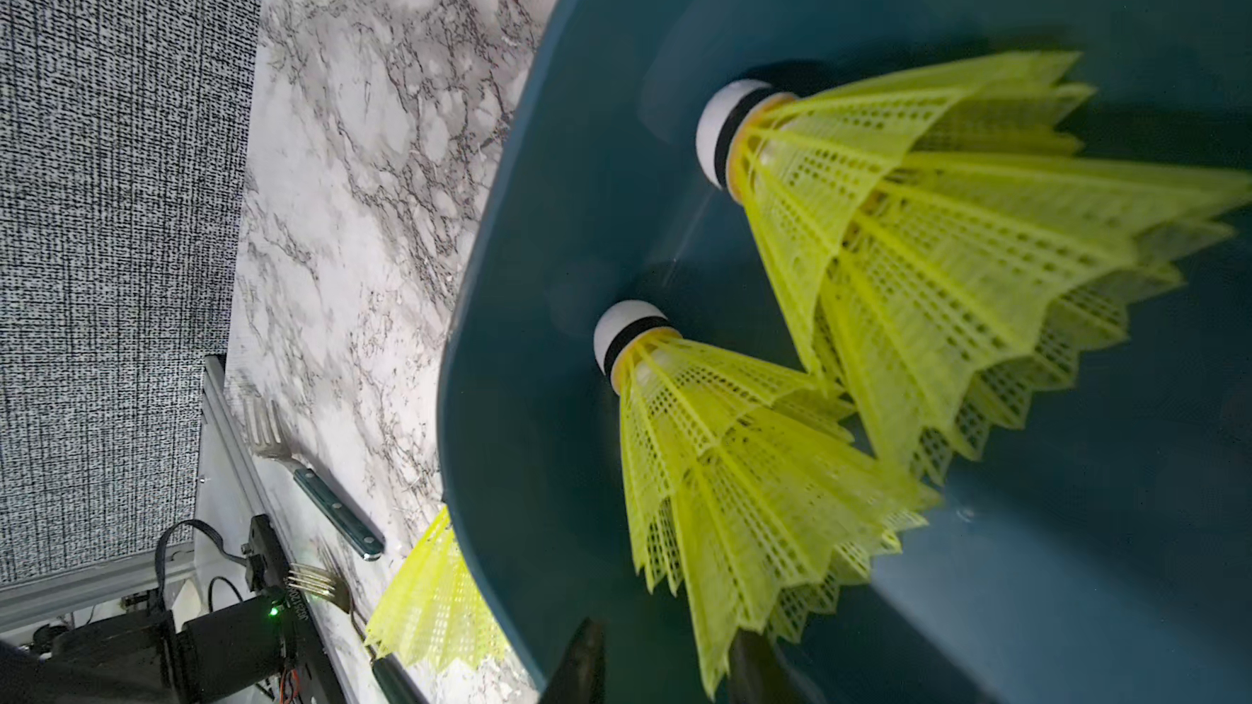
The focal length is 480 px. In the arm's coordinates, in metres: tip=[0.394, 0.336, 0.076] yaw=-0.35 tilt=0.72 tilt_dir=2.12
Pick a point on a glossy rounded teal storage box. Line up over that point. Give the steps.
Glossy rounded teal storage box: at (1102, 630)
Where the gripper would land: (778, 549)
Offset right in the picture ≈ 0.073 m
Offset up in the picture ≈ 0.001 m
Picture right, in the arm's axes = (cos(yaw), sin(yaw)) = (cos(-0.35), sin(-0.35)) = (0.939, -0.343)
Picture up, in the arm's axes = (-sin(yaw), cos(yaw)) = (0.343, 0.939)
Move = offset right × picture right + offset up × picture up = 0.073 × (0.939, -0.343) + 0.001 × (0.343, 0.939) = (0.069, -0.024) m
New position = tip + move = (0.394, 0.336) + (0.069, -0.024) = (0.463, 0.312) m
Distance to move = √(0.069² + (-0.024)²) = 0.073 m
Lined up before moving (within 0.02 m)? 0.073 ≥ 0.02, so no
